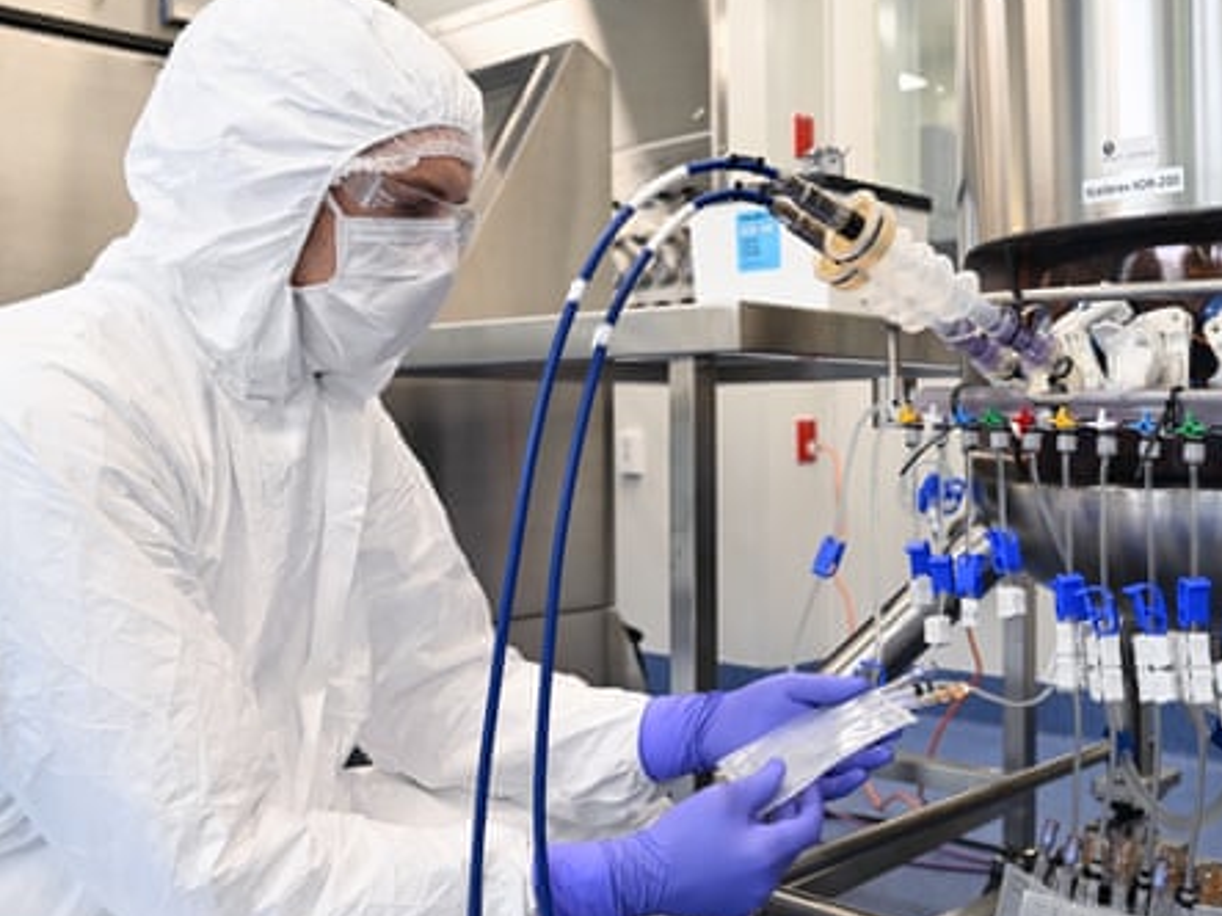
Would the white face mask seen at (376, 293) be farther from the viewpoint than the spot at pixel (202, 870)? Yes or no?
Yes.
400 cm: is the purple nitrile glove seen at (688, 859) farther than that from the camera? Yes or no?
No.
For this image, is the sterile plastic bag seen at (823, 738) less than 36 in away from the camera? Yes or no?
No.
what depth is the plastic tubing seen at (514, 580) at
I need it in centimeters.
About 133.9 cm.
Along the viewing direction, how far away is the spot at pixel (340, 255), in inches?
About 61.7 in.
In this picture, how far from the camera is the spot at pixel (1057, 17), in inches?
About 62.6 in.
